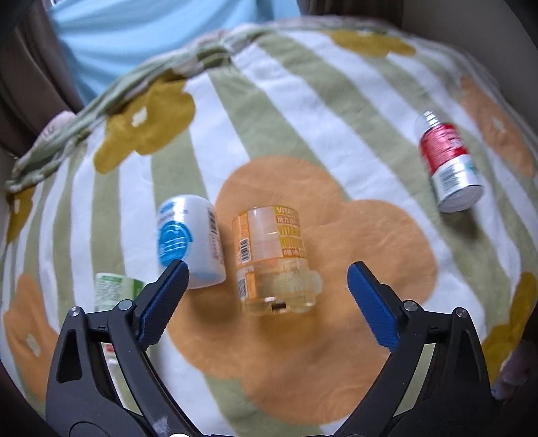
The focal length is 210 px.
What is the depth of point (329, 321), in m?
0.15
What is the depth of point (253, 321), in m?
0.16
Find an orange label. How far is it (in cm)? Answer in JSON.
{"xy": [274, 260], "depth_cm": 14.0}
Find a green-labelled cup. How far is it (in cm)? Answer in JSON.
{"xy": [112, 290], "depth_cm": 14.1}
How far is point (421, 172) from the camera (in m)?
0.20
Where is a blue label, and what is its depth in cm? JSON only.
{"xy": [174, 240], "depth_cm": 15.1}
